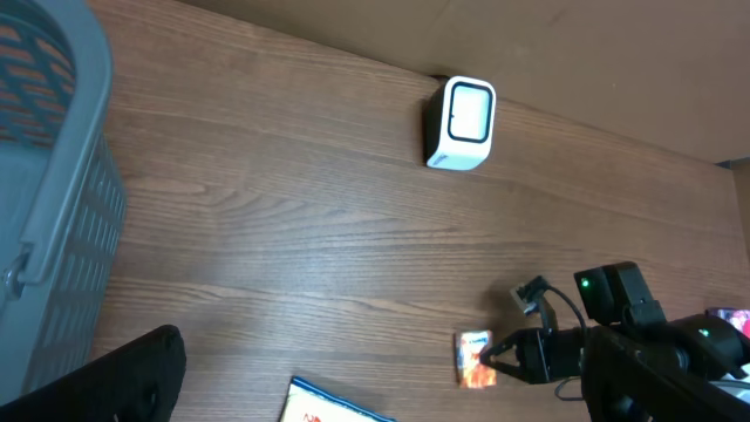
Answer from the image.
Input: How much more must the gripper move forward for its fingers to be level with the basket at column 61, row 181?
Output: 11.7 cm
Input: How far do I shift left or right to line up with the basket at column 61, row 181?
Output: 16.8 cm left
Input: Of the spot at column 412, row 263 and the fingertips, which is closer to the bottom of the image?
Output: the fingertips
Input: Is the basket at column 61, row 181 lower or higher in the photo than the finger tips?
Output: higher
